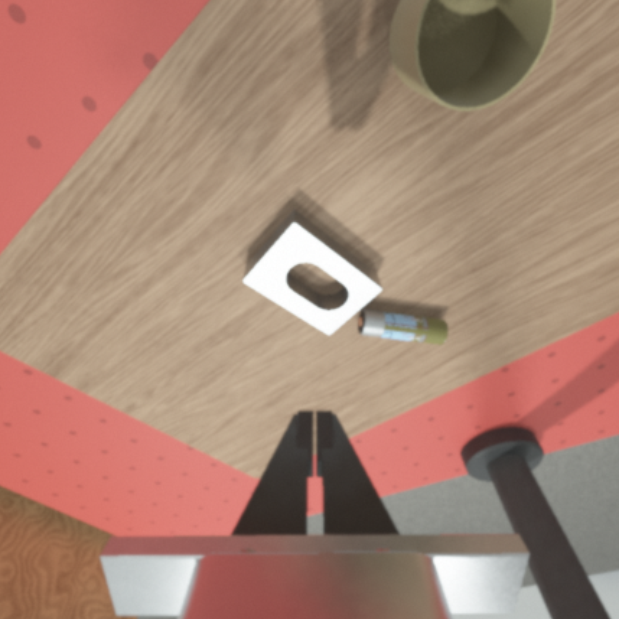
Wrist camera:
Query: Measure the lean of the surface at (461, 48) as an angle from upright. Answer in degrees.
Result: 90
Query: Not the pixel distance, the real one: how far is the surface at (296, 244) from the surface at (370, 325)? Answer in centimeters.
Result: 9.1
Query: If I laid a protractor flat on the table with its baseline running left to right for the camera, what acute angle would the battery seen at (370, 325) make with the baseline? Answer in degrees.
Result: 11
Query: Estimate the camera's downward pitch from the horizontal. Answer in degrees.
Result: 51
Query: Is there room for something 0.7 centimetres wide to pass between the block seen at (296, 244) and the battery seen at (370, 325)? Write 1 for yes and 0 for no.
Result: 1
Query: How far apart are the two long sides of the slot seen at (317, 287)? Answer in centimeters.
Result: 2.9
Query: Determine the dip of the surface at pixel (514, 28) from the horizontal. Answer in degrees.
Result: 89
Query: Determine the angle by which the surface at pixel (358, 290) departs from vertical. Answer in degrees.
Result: 90
